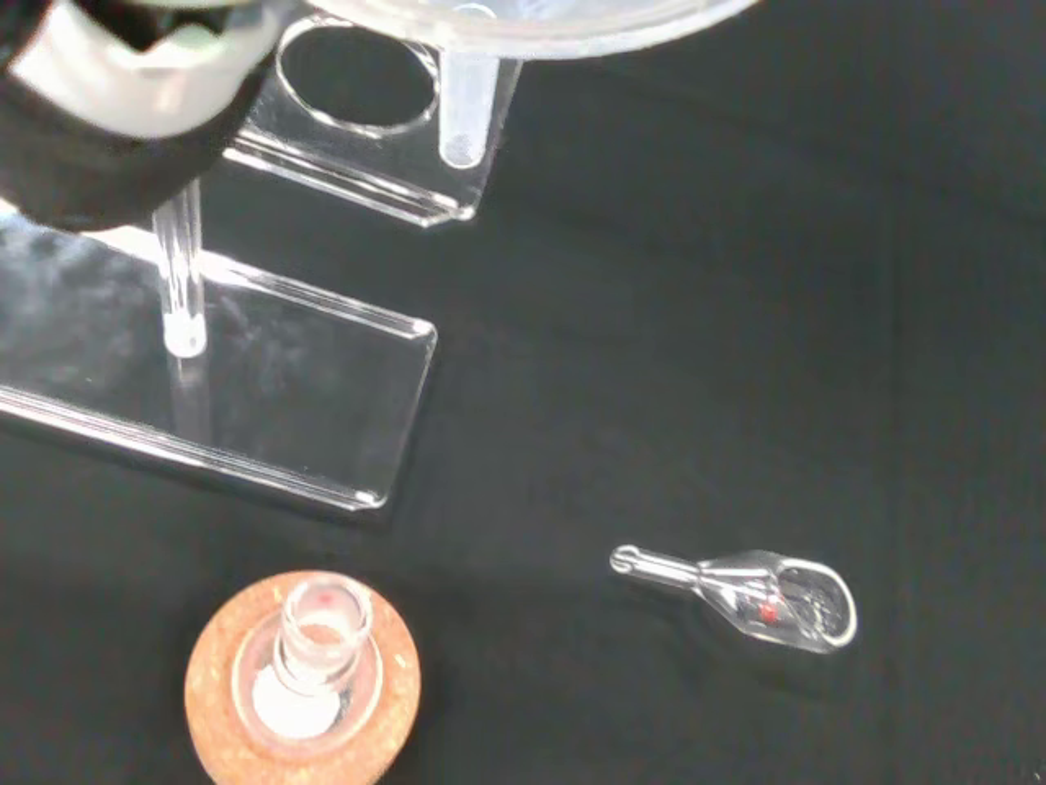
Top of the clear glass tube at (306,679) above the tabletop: 0.089 metres.
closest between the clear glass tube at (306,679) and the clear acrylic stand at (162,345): The clear glass tube.
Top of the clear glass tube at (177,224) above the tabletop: 0.092 metres.
